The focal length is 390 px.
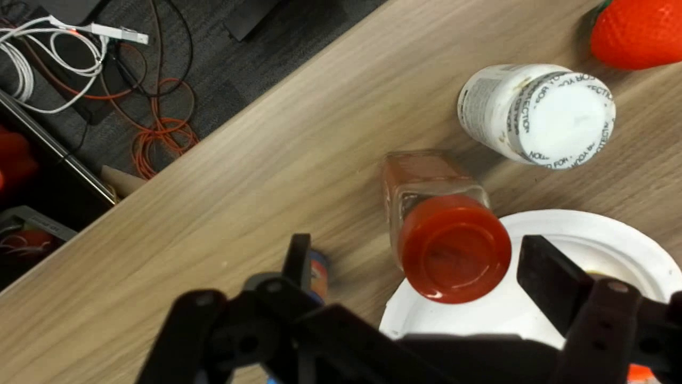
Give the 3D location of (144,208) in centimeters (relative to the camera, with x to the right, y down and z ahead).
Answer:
(-13.4, 1.0, 26.4)

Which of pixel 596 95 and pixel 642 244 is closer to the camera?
pixel 596 95

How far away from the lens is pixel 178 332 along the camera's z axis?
0.094 m

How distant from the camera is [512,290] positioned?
27.9 centimetres

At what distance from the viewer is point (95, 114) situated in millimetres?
1311

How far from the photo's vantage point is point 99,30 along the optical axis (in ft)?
3.914

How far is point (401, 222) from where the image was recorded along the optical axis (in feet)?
0.557

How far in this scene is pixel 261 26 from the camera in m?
1.224

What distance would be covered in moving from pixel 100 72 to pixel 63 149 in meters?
0.276

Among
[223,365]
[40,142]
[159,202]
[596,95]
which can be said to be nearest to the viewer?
[223,365]

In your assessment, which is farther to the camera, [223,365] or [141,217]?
[141,217]

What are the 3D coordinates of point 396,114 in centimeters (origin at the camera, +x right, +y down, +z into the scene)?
(3.3, -5.0, 24.3)

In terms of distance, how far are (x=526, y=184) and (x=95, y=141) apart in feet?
4.802

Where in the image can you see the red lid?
[456, 248]

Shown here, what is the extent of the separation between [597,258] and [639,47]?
0.139 metres

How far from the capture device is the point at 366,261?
0.274 meters

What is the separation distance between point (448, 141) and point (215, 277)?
0.609ft

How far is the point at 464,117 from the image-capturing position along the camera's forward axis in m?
0.225
